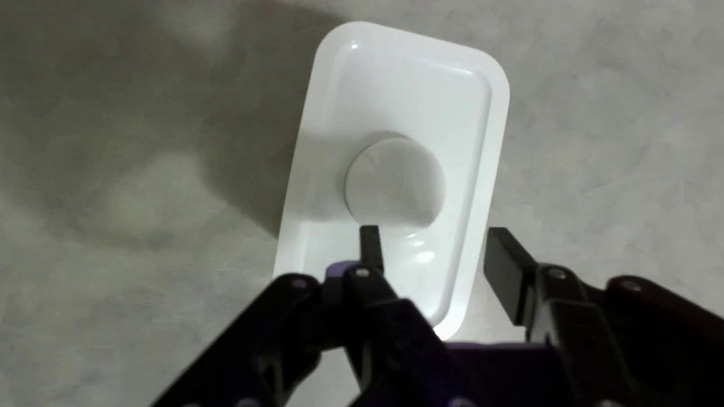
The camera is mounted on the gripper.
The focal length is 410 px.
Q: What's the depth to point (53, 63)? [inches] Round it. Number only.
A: 13
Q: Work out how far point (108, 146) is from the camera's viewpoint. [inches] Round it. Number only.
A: 14
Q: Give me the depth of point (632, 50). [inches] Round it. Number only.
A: 16
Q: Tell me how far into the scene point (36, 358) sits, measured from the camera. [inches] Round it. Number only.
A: 14
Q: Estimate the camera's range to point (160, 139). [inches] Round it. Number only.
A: 14
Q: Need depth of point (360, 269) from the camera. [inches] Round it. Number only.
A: 5
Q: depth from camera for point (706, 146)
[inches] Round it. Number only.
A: 17
